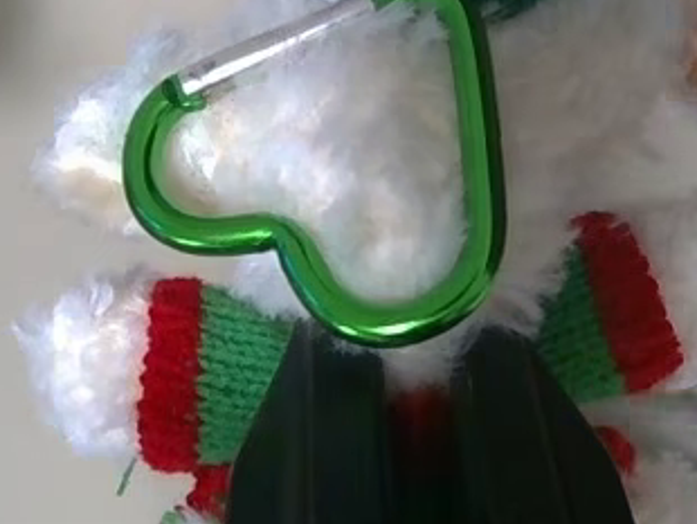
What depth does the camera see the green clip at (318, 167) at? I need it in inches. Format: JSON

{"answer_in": 3.6}

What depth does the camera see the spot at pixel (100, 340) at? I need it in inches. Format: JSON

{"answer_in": 3.8}

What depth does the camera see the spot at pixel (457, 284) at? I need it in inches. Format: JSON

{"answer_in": 3.5}

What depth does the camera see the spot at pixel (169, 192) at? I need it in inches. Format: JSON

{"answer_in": 3.8}

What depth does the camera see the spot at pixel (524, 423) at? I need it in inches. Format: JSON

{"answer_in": 3.3}

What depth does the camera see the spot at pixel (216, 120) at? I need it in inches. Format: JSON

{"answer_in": 3.8}

